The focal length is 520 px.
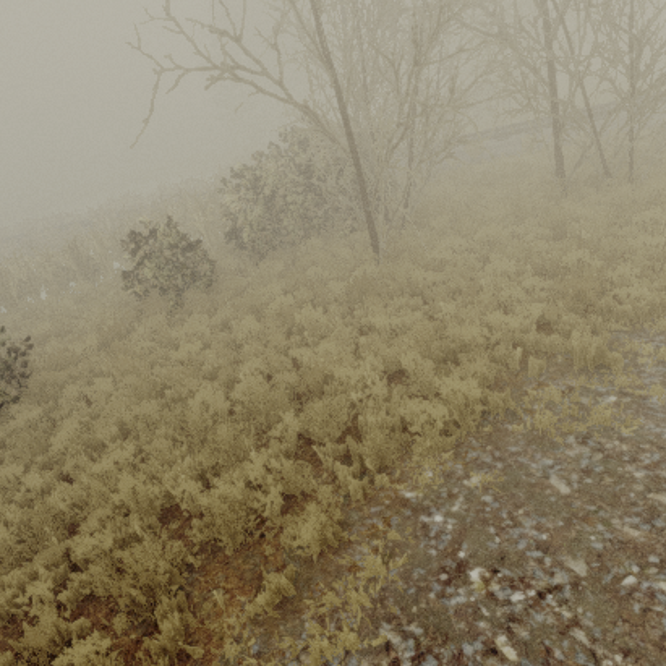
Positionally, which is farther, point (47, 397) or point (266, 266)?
point (266, 266)

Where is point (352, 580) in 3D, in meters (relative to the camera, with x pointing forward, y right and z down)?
(4.79, 0.16, 2.32)

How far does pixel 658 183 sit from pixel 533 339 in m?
6.23

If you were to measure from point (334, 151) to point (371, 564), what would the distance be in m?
12.3

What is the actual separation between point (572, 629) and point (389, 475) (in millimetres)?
2384

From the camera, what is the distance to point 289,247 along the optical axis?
15836mm

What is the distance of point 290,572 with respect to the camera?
16.1 ft

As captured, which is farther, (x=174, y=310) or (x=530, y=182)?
(x=530, y=182)

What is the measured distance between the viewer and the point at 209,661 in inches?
172

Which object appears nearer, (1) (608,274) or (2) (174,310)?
(1) (608,274)

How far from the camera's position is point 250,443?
6207 millimetres

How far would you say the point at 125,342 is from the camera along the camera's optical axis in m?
10.7

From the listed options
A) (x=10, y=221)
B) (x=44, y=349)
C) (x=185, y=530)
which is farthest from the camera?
(x=10, y=221)

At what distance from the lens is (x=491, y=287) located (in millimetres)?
9628

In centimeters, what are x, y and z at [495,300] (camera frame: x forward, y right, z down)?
(891, 260, -52)

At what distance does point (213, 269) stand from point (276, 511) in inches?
369

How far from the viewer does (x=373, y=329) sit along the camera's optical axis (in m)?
9.33

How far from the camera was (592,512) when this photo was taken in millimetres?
5104

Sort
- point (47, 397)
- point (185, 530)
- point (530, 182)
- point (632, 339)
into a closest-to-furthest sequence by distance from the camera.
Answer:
point (185, 530), point (632, 339), point (47, 397), point (530, 182)

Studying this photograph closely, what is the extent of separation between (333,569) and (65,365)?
28.1ft

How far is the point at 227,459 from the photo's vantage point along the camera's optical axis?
21.4 feet

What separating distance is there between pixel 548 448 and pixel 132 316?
9977 millimetres

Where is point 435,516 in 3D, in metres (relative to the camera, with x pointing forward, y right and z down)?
(5.42, 1.02, 1.90)
